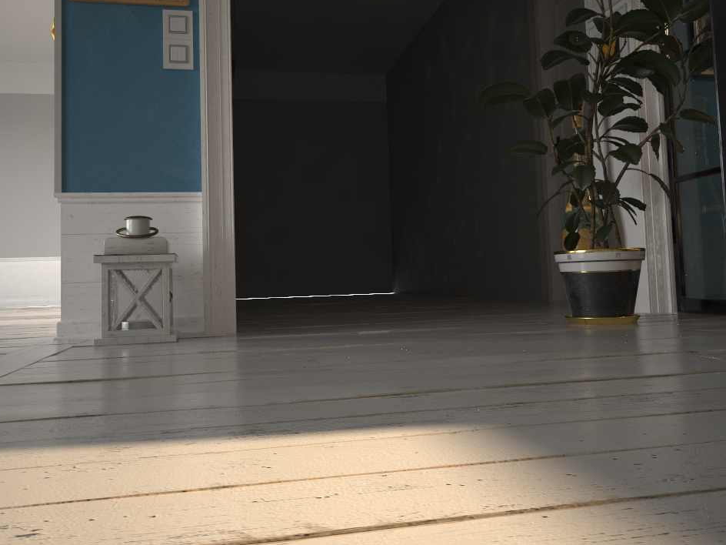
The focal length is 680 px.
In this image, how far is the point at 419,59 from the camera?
7.64 m

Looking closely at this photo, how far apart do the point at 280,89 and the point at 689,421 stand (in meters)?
8.58

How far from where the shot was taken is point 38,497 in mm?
706

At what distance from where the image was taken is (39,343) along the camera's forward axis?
2.62 m

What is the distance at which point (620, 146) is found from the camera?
271 centimetres

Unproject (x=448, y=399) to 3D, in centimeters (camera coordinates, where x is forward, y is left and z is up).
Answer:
(117, -15, -22)

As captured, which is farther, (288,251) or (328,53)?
(288,251)

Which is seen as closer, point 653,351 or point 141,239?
point 653,351

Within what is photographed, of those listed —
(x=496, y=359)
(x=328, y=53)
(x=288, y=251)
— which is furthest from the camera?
(x=288, y=251)

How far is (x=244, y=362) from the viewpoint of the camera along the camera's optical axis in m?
1.82

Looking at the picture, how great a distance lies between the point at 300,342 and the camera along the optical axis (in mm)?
2328

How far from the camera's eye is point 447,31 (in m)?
6.66

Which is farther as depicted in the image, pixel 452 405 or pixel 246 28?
pixel 246 28

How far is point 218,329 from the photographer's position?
2.86 m

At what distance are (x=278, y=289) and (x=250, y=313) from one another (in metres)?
4.37

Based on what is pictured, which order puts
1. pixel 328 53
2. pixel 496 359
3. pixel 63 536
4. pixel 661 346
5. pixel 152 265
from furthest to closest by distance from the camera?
pixel 328 53 > pixel 152 265 > pixel 661 346 > pixel 496 359 > pixel 63 536

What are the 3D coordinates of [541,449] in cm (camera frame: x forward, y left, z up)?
(82, -21, -21)

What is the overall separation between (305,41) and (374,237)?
2.75 metres

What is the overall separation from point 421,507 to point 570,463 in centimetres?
22

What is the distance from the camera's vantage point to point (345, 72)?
29.8ft

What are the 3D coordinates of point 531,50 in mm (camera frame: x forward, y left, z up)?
(4904, -1243, 1632)

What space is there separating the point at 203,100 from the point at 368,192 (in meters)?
6.40

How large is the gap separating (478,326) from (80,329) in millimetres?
1605
